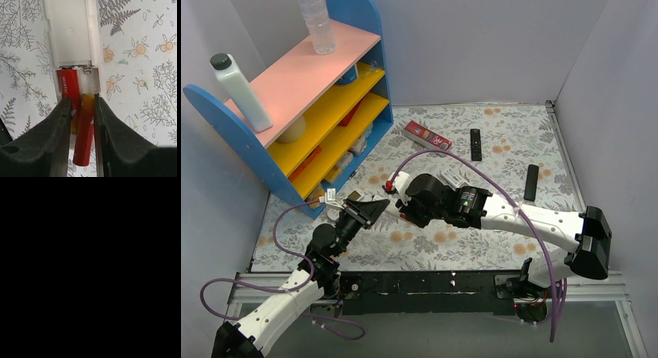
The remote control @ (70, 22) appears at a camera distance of thirteen centimetres.
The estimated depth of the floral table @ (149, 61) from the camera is thirty-two centimetres.
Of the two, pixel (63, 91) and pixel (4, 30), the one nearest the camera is pixel (63, 91).
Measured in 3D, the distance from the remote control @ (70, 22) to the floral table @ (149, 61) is twenty-one centimetres.
